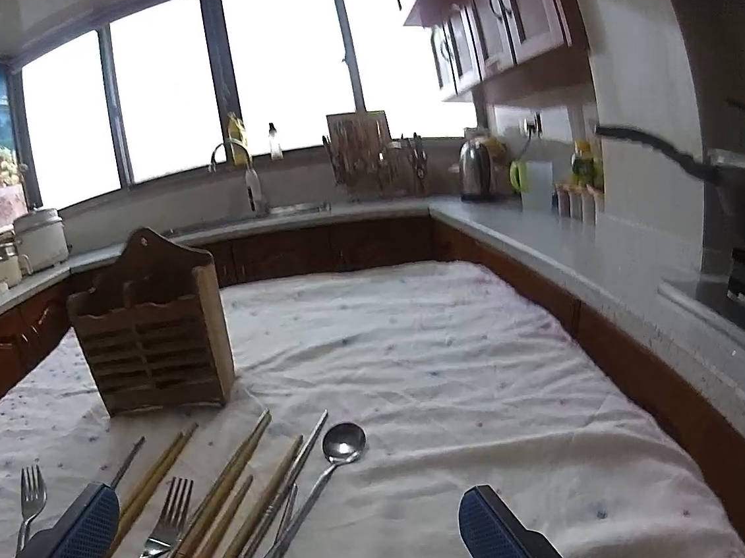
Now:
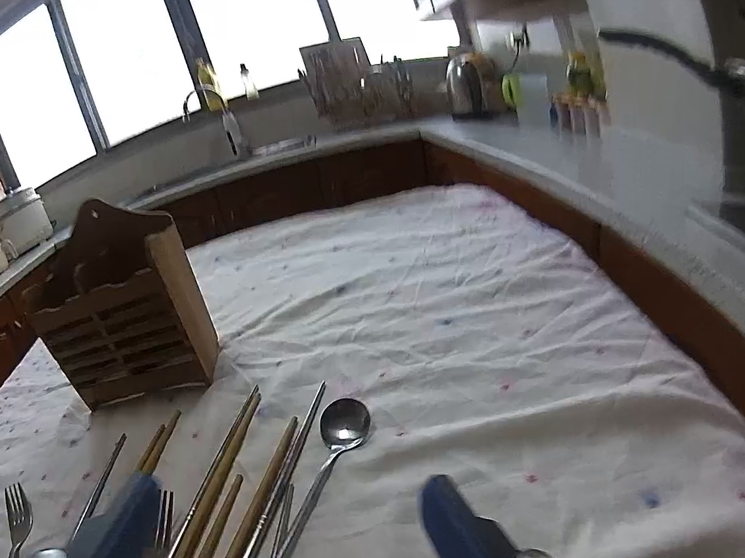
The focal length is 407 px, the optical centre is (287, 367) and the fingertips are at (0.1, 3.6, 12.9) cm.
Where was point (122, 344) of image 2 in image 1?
[153, 358]
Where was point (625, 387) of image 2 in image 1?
[582, 428]
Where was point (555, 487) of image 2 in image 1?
[517, 499]
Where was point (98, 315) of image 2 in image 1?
[137, 329]
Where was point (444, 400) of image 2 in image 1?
[427, 431]
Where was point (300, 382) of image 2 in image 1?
[306, 410]
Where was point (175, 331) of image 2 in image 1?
[203, 353]
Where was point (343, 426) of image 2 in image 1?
[343, 441]
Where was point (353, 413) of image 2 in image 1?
[352, 433]
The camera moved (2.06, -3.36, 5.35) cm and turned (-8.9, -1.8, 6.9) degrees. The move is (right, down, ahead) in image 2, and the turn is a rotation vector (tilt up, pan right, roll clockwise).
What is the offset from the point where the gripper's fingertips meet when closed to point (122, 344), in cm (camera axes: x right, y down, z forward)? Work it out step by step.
In image 1: (153, 358)
Lens distortion: too large to triangulate
Estimated depth ~ 33.7 cm
Right of the camera ~ -14.6 cm
Down from the camera ~ -2.0 cm
From the fingertips = (right, down, depth) - fingertips = (-14.6, -2.0, 33.7) - (0.1, 3.6, 12.9) = (-14.7, -5.6, 20.8) cm
Between the fingers? no
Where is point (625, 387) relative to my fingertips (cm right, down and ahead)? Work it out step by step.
In image 1: (582, 428)
Lens distortion: noticeable, but triangulation still works here
With the camera's turn undone = (582, 428) rotated by (8.9, 1.8, -6.9) degrees = (602, 328)
Disparity in y = 328 - 387 = -59 px
Pixels from centre = 328 - 367 = -39 px
Depth = (focal length * move down - pixels from centre * move ahead) / disparity = (407 * (-3.36) - (-39) * 5.35) / (-59) = (-1367.52 - (-208.65)) / (-59) = -1158.87 / (-59) = 19.6 cm
Right of the camera ~ 22.0 cm
Down from the camera ~ 1.3 cm
From the fingertips = (right, down, depth) - fingertips = (22.0, 1.3, 19.6) - (0.1, 3.6, 12.9) = (21.9, -2.3, 6.7) cm
Between the fingers? no
